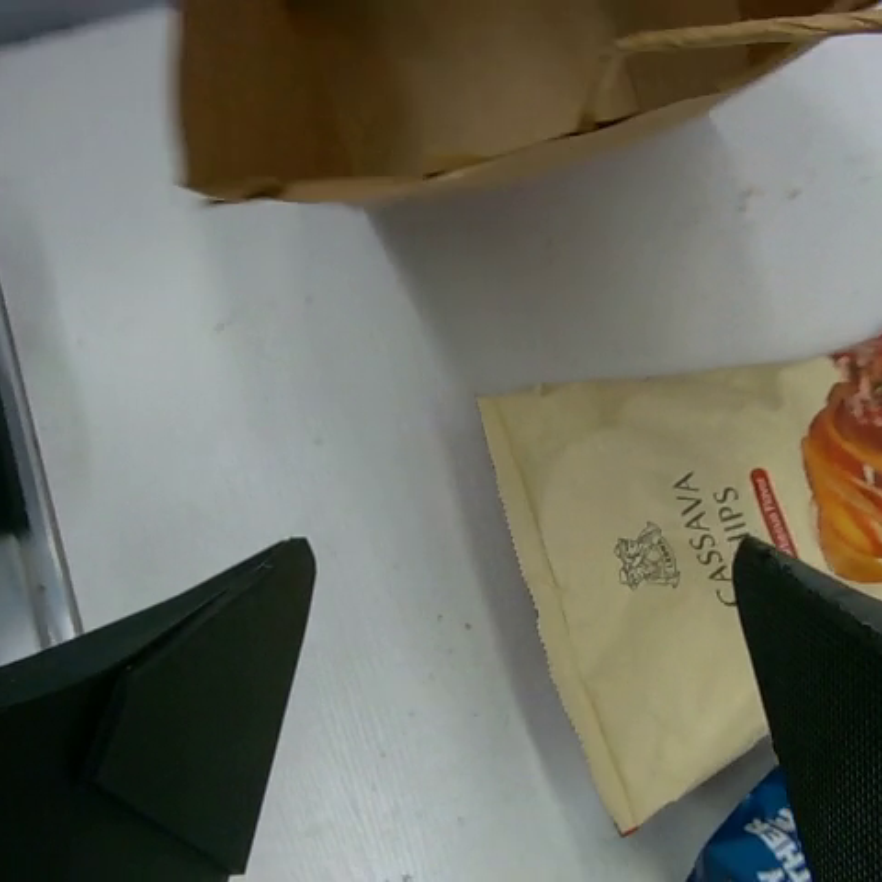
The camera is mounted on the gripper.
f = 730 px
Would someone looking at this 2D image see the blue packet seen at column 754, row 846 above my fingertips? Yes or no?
No
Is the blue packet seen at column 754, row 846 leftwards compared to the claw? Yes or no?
No
